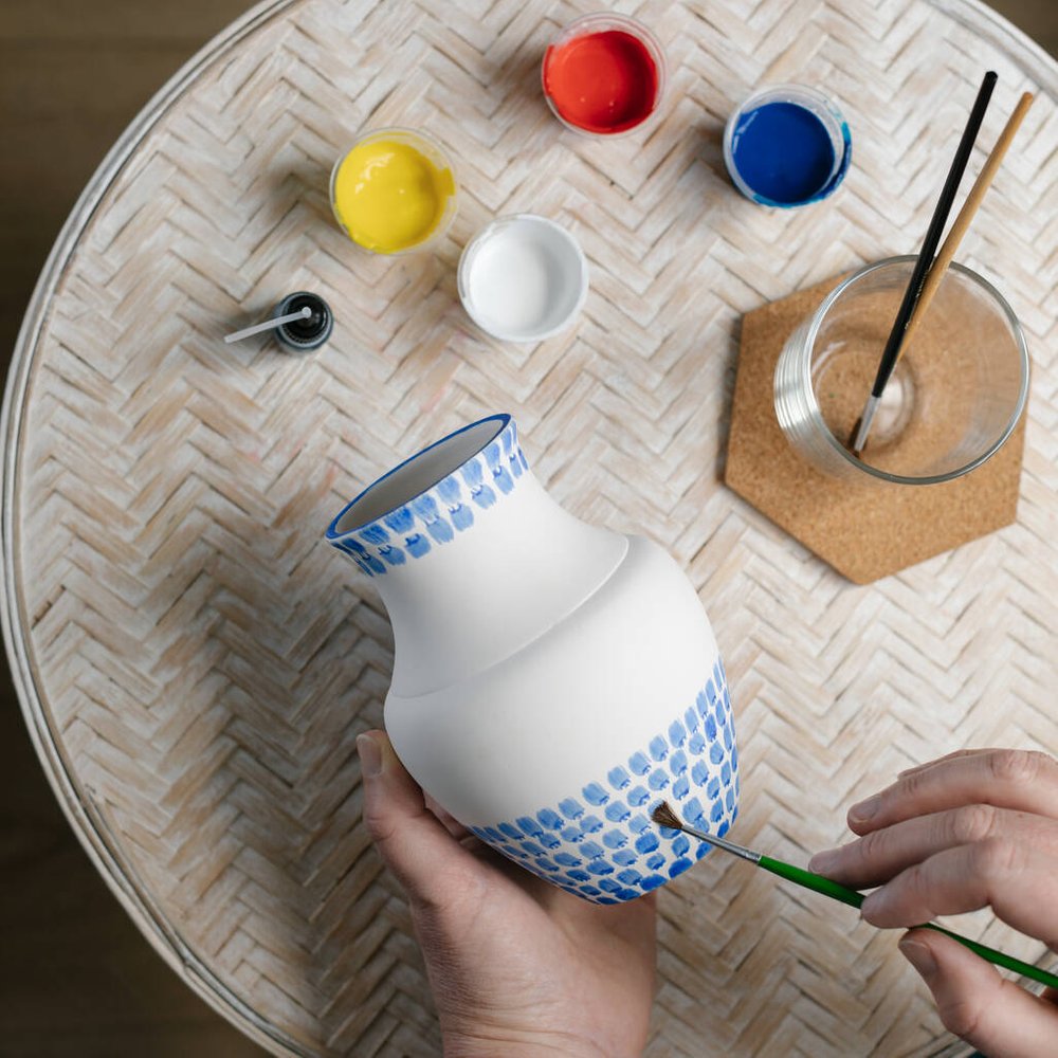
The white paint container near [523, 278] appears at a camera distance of 582 millimetres.
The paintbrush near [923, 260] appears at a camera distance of 491 millimetres.
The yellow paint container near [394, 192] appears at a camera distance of 578 millimetres.
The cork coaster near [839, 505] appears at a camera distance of 577 millimetres.
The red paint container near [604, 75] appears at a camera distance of 578 millimetres.
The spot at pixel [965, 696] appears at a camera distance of 579 millimetres.
